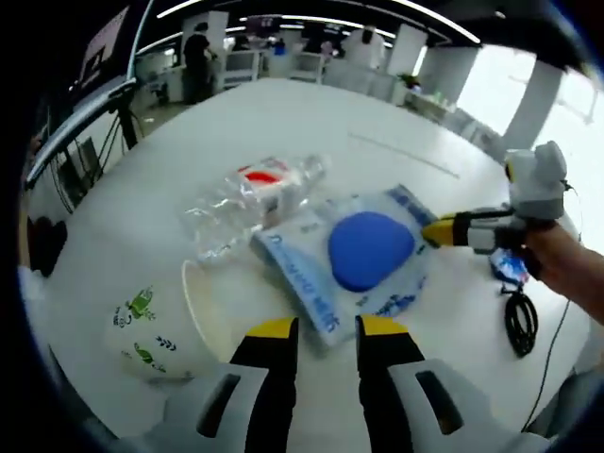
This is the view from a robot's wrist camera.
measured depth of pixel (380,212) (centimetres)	23
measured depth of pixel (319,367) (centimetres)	13
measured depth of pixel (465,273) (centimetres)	21
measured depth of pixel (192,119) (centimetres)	34
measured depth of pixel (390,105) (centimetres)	76
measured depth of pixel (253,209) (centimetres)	16
